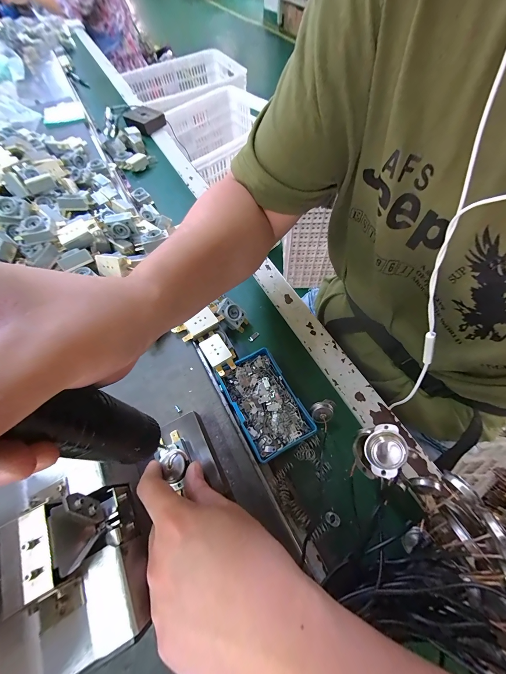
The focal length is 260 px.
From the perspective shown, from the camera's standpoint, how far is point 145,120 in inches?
23.83

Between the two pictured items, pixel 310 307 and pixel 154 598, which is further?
pixel 310 307

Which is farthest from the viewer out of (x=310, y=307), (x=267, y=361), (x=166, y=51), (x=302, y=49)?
(x=166, y=51)

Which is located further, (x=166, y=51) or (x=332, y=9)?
(x=166, y=51)

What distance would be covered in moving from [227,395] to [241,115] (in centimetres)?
119.2

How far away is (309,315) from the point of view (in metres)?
0.366

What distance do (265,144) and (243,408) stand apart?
0.269 m

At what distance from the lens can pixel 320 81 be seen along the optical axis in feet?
0.613

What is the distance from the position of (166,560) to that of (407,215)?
294mm

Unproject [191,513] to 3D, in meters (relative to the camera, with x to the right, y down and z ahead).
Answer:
(-0.039, 0.112, 0.163)

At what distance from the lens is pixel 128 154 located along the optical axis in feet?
1.807

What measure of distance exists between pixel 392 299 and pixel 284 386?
15.1 centimetres

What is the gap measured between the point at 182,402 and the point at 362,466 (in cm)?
19.2

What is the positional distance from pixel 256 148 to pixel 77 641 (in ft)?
1.241

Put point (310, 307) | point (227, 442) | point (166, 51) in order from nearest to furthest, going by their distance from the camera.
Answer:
point (227, 442), point (310, 307), point (166, 51)

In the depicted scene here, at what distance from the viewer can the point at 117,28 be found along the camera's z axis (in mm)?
1159

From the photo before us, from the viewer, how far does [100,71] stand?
868 mm

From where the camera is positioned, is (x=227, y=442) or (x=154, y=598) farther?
(x=227, y=442)

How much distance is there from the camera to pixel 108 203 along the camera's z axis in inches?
16.38

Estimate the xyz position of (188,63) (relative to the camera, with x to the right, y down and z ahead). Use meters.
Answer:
(-0.299, -1.269, 1.189)

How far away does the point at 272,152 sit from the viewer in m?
0.229

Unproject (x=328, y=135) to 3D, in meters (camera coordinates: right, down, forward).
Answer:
(0.061, -0.164, 0.208)

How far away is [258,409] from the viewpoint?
30.1cm
